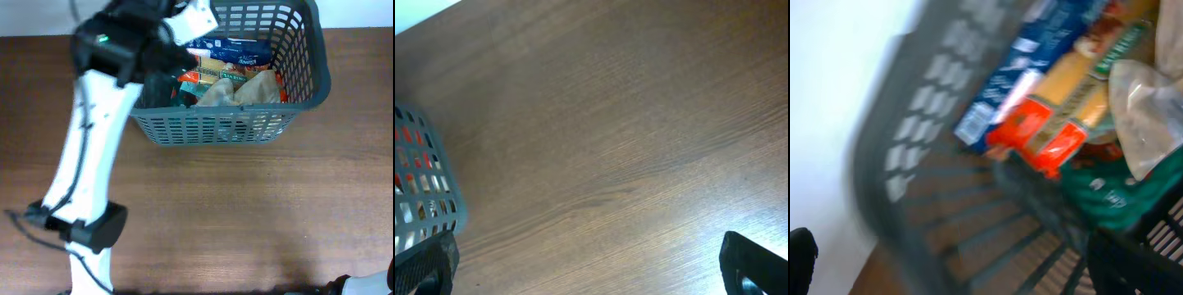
So how far away from us is the orange packet at <1056, 123> in this picture?
a) 27 centimetres b) 50 centimetres c) 94 centimetres
a
Self-check: in my camera frame, up or down to aim at the blue packet at <1023, 66>?
a) up b) down
a
Give me the fingertip distance to the green packet at <1112, 184>.
a) 5 centimetres b) 15 centimetres c) 26 centimetres d) 9 centimetres
c
Along the tool's pointing axis, how far past the tip is the blue packet at <1023, 66>?
a) 25 centimetres b) 6 centimetres c) 13 centimetres d) 3 centimetres
a
The blue packet at <1023, 66>, relative to the gripper: left side or right side?
a) left b) right
b
Align with the orange packet at <1056, 123>: left or right?
a) right b) left
a
